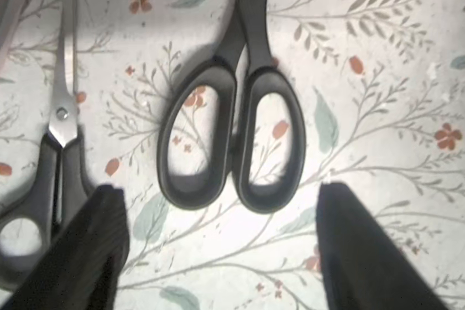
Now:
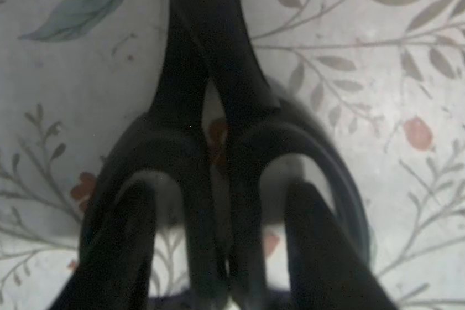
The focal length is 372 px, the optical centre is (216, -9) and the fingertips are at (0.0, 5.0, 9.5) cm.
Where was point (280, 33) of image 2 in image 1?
[290, 9]
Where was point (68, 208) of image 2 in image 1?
[177, 102]
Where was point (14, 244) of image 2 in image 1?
[144, 125]
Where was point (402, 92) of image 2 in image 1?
[348, 42]
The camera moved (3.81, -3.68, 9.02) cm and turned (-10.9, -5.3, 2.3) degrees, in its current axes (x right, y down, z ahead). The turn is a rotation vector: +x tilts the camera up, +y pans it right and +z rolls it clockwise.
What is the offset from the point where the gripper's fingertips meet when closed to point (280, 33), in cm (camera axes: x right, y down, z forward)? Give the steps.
Same point in image 1: (290, 9)
Lens distortion: small
With the camera's turn undone = (290, 9) rotated by (10.9, 5.3, -2.3) degrees = (327, -66)
Parallax in y = -66 - 33 = -99 px
Pixels from centre = -66 - (-9) = -57 px
Depth = (focal length · move down - pixels from centre · move ahead) / parallax = (372 · (-3.68) - (-57) · 9.02) / (-99) = (-1368.96 - (-514.14)) / (-99) = -854.82 / (-99) = 8.6 cm
Right of the camera = (x - centre x) · depth / focal length = (280 - 216) · 8.6 / 372 = 1.5 cm
Down from the camera = (y - centre y) · depth / focal length = (33 - (-9)) · 8.6 / 372 = 1.0 cm
From the fingertips = (right, down, depth) - fingertips = (1.5, 1.0, 8.6) - (0.0, 5.0, 9.5) = (1.5, -4.0, -0.9) cm
If I closed now, would that point be between the fingertips? no
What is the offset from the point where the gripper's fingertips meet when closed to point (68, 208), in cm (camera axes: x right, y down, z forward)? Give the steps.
Same point in image 1: (177, 102)
Lens distortion: small
With the camera's turn undone = (177, 102) rotated by (10.9, 5.3, -2.3) degrees = (215, 29)
Parallax in y = 29 - 208 = -179 px
Pixels from centre = 29 - (-9) = 38 px
Depth = (focal length · move down - pixels from centre · move ahead) / parallax = (372 · (-3.68) - 38 · 9.02) / (-179) = (-1368.96 - 342.76) / (-179) = -1711.72 / (-179) = 9.6 cm
Right of the camera ≈ -3.8 cm
Down from the camera ≈ 5.2 cm
From the fingertips = (right, down, depth) - fingertips = (-3.8, 5.2, 9.6) - (0.0, 5.0, 9.5) = (-3.8, 0.2, 0.1) cm
If I closed now, would that point be between the fingertips? maybe
